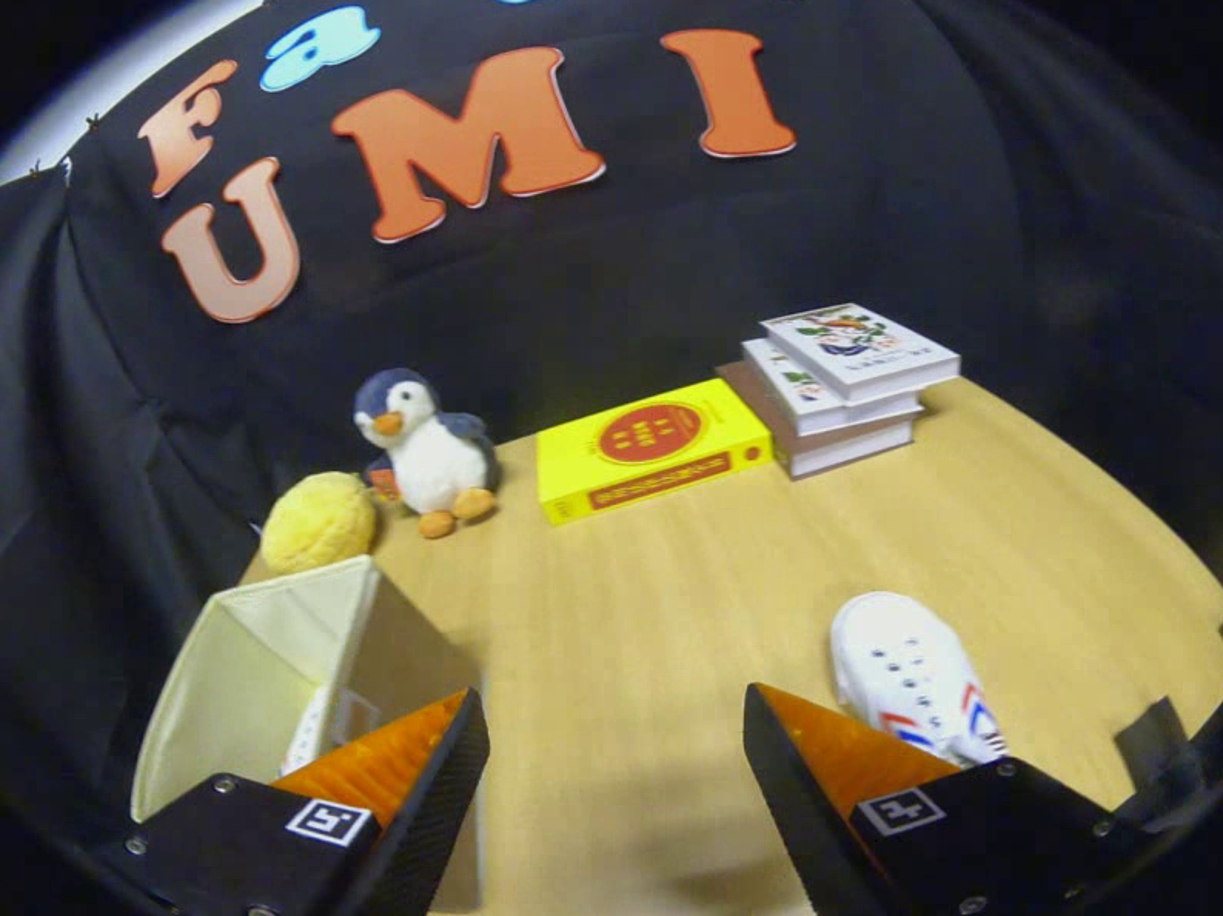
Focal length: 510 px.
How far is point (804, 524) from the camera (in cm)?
46.1
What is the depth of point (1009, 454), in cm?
44.4
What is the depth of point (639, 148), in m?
0.586
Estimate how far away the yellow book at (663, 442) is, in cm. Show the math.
Real size ≈ 27.1 cm
Opposite edges: (538, 481), (754, 415)
Size in pixels = √((754 - 538)² + (481 - 415)²) = 226 px
Depth = focal length × real size / size in pixels = 510 × 27.1 / 226 = 61.2 cm
